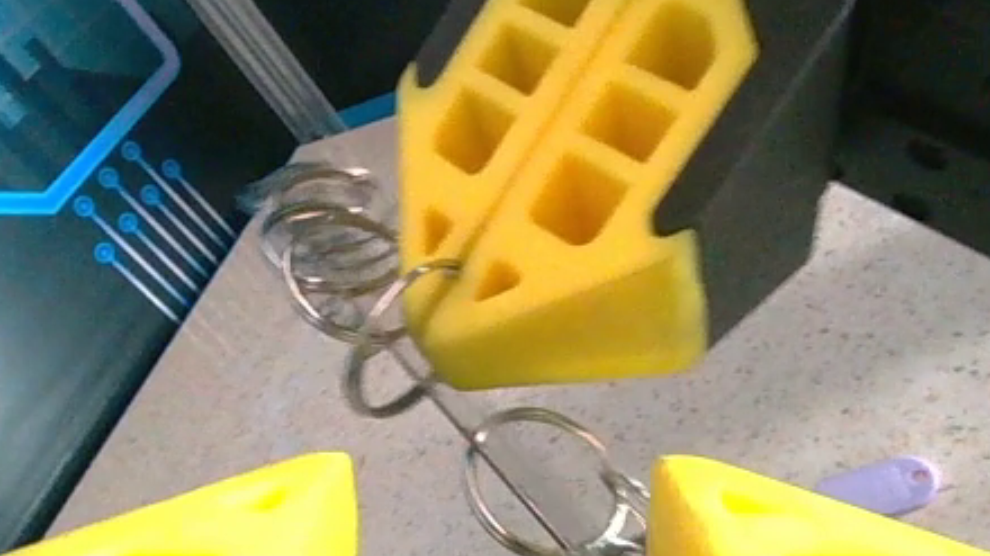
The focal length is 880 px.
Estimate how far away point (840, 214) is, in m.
0.462
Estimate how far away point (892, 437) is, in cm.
35.5
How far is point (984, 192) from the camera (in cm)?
13.5
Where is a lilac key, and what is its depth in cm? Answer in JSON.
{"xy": [896, 485], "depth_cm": 33.9}
